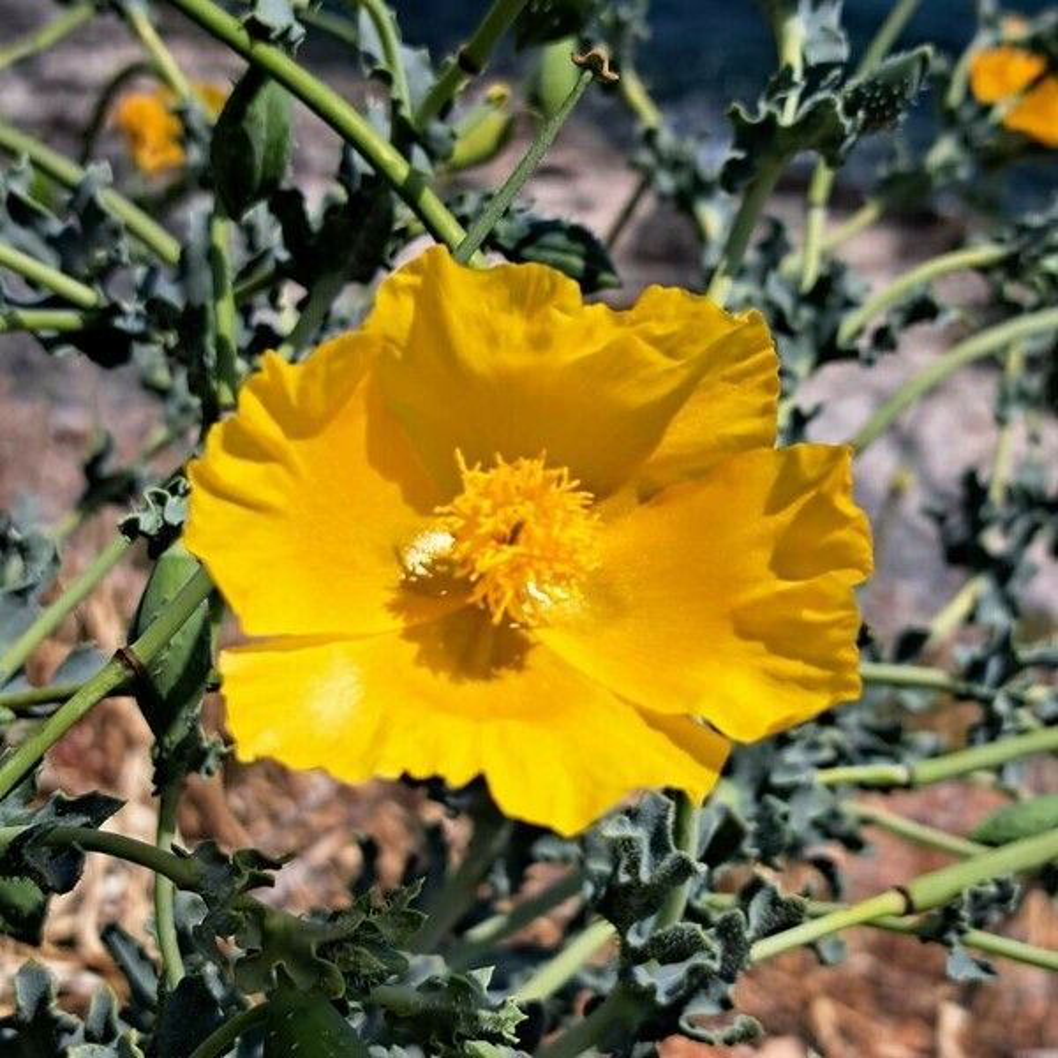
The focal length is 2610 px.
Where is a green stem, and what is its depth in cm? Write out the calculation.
Position in the image: (168, 889)
Opposite edges: (166, 785), (170, 990)
Apparent span = √((170 - 166)² + (990 - 785)²) = 205 px
Real span ≈ 2.2 cm
Distance from the camera = focal length × real span / apparent span = 2610 × 2.2 / 205 = 28.0 cm
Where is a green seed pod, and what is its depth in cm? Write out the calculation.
Position in the image: (178, 653)
Opposite edges: (173, 737), (177, 542)
Apparent span = √((177 - 173)² + (737 - 542)²) = 195 px
Real span ≈ 2.1 cm
Distance from the camera = focal length × real span / apparent span = 2610 × 2.1 / 195 = 28.1 cm
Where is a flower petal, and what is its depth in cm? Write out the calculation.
Position in the image: (457, 720)
Opposite edges: (224, 681), (722, 766)
Apparent span = √((722 - 224)² + (766 - 681)²) = 505 px
Real span ≈ 5.0 cm
Distance from the camera = focal length × real span / apparent span = 2610 × 5.0 / 505 = 25.8 cm
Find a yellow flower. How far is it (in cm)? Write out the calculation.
Position in the image: (526, 545)
Opposite edges: (187, 529), (870, 561)
Apparent span = √((870 - 187)² + (561 - 529)²) = 684 px
Real span ≈ 7.2 cm
Distance from the camera = focal length × real span / apparent span = 2610 × 7.2 / 684 = 27.5 cm
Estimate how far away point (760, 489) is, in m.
0.278
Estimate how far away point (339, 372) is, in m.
0.265
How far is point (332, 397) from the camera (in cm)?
26.8
